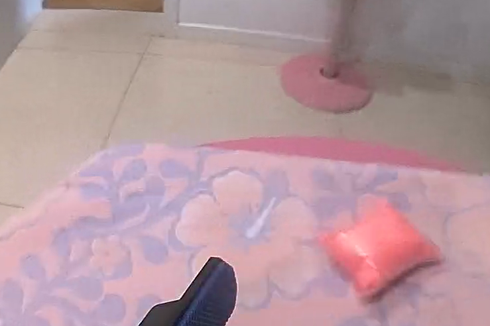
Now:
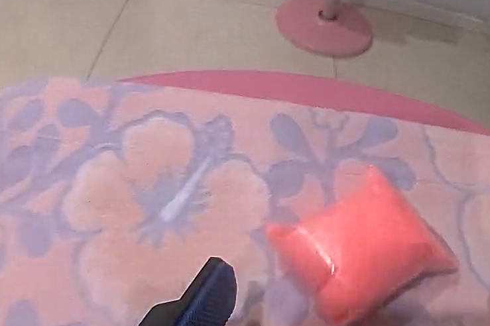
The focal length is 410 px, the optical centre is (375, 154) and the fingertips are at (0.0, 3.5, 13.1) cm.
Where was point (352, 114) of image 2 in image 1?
[368, 164]
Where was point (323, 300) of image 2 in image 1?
[359, 278]
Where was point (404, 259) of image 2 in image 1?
[408, 252]
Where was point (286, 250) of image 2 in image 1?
[331, 250]
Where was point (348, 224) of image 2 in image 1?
[370, 233]
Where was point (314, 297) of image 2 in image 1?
[353, 277]
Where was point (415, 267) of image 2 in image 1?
[415, 258]
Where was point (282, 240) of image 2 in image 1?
[328, 244]
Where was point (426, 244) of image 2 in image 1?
[421, 244]
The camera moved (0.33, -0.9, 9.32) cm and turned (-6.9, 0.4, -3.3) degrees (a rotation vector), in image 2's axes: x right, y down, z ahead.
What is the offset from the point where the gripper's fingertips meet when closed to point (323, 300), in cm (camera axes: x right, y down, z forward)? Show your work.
Match in image 1: (359, 278)
Lens distortion: small
Without the rotation = (359, 278) rotated by (6.9, -0.4, 3.3) degrees = (351, 225)
Shift in y = 225 − 300 = -75 px
Pixels from centre = 225 − 154 = 71 px
Depth = (focal length × move down − pixels from centre × move ahead) ÷ shift = (410 × (-0.9) − 71 × 9.32) ÷ (-75) = (-369 − 661.72) ÷ (-75) = -1030.72 ÷ (-75) = 13.7 cm
Right of the camera ≈ -1.8 cm
Down from the camera ≈ 5.1 cm
From the fingertips = (right, down, depth) − fingertips = (-1.8, 5.1, 13.7) − (0.0, 3.5, 13.1) = (-1.8, 1.6, 0.6) cm
Between the fingers? maybe
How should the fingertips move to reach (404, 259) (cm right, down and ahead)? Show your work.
Match in image 1: (408, 252)
Lens distortion: small
Without the rotation = (408, 252) rotated by (6.9, -0.4, 3.3) degrees = (400, 203)
Shift in y = 203 − 259 = -56 px
Pixels from centre = 203 − 154 = 49 px
Depth = (focal length × move down − pixels from centre × move ahead) ÷ shift = (410 × (-0.9) − 49 × 9.32) ÷ (-56) = (-369 − 456.68) ÷ (-56) = -825.68 ÷ (-56) = 14.7 cm
Right of the camera = (x − centre x) × depth ÷ focal length = (404 − 375) × 14.7 ÷ 410 = 1.0 cm
Down from the camera = (y − centre y) × depth ÷ focal length = (259 − 154) × 14.7 ÷ 410 = 3.8 cm
From the fingertips = (right, down, depth) − fingertips = (1.0, 3.8, 14.7) − (0.0, 3.5, 13.1) = (1.0, 0.3, 1.6) cm
Between the fingers? no
